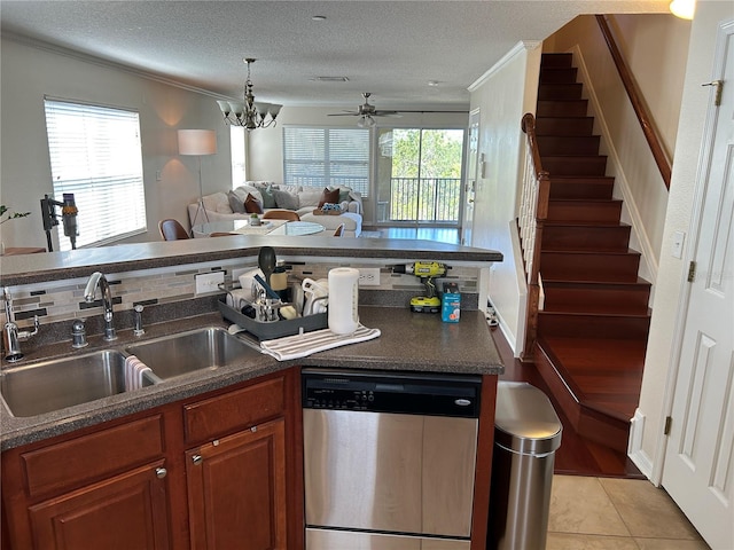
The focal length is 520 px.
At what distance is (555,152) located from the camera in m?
5.10

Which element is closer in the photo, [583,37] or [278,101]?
[583,37]

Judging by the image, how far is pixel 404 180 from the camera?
10648 millimetres

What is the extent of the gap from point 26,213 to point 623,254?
15.0 feet

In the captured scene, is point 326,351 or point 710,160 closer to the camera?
point 326,351

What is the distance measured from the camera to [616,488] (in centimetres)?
247

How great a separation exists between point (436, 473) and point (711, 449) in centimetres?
114

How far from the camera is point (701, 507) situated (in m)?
2.11

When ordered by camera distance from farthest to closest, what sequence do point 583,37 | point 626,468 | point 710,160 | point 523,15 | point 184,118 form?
point 184,118
point 583,37
point 523,15
point 626,468
point 710,160

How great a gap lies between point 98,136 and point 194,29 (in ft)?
7.21

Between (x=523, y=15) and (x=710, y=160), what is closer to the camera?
(x=710, y=160)

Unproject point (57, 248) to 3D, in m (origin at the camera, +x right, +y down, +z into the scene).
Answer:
(-2.73, -0.24, 4.63)

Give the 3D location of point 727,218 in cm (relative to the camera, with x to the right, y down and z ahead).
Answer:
(135, -21, 196)

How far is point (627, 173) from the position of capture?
4500 mm

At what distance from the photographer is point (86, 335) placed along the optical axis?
72.2 inches

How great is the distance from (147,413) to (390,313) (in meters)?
1.04

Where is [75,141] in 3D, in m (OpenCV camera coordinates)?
(-2.76, -1.26, 4.95)

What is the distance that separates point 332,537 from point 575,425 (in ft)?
5.50

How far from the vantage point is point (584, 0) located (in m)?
2.87

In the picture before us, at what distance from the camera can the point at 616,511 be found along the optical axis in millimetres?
2318

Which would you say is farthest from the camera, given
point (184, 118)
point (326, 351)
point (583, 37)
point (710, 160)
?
point (184, 118)

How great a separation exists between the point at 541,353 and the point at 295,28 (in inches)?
112

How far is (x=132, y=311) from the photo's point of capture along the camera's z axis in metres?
1.93
